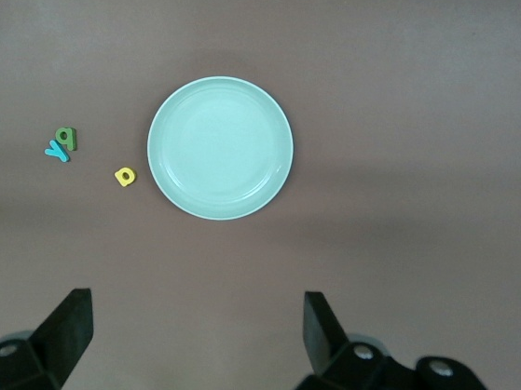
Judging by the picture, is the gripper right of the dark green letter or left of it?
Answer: Right.
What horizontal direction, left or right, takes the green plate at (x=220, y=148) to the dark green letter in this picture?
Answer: Left.
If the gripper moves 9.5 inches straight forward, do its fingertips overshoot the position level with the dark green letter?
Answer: No.
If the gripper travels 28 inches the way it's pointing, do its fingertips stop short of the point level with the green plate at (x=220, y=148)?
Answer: No.
